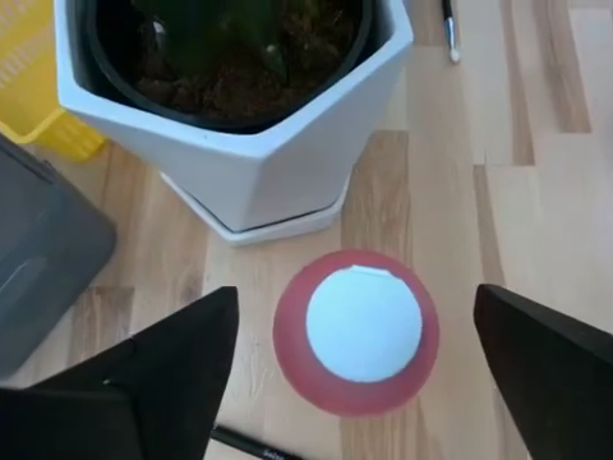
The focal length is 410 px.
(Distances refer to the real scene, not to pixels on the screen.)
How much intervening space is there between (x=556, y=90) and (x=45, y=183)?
0.373 metres

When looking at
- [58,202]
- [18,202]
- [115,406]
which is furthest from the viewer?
[18,202]

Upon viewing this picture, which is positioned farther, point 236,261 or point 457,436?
point 236,261

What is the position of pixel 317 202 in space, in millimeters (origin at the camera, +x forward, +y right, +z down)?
(233, 6, -15)

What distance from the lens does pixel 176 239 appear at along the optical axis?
0.277m

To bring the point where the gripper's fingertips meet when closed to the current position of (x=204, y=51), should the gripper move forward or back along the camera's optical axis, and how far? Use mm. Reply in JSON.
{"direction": "forward", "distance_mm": 52}

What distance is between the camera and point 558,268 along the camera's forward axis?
25.6 cm

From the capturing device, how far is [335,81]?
0.148m

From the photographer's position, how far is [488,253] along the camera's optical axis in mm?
261

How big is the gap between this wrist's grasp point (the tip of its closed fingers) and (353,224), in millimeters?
167

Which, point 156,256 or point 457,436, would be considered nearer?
point 457,436

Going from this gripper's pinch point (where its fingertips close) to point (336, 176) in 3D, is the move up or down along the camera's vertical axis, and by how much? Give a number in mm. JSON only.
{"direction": "up", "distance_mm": 48}

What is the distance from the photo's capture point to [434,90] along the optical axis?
301 mm

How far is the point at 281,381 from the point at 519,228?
0.181 meters

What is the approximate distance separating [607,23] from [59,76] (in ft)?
1.235

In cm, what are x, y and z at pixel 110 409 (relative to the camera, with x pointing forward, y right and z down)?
(5.3, -2.5, 2.3)

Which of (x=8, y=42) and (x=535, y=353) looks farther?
(x=8, y=42)

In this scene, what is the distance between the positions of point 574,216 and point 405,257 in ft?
0.385

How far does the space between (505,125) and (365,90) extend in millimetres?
183

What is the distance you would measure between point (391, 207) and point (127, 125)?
0.178 m

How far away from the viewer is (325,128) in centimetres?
15.1

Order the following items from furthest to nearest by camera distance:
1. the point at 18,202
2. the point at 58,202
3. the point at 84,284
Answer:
the point at 18,202 → the point at 84,284 → the point at 58,202

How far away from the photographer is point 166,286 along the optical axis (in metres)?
0.268

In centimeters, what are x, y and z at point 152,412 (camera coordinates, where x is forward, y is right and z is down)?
(6.4, -2.3, 2.8)

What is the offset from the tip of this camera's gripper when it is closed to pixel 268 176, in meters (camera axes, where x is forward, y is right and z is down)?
(0.047, -0.029, -0.040)

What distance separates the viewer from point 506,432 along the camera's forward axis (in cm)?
23.0

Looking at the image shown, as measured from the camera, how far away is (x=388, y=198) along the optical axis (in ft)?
0.908
